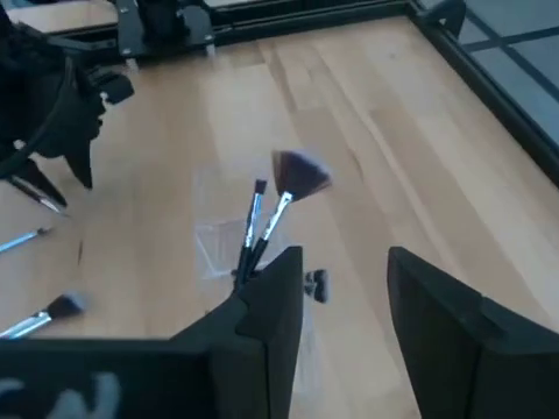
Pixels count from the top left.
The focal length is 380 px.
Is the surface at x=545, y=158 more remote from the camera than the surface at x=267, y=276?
yes
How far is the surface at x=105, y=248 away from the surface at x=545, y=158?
0.467 m
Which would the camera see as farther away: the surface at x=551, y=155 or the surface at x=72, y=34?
the surface at x=72, y=34
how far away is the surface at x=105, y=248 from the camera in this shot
0.376 m
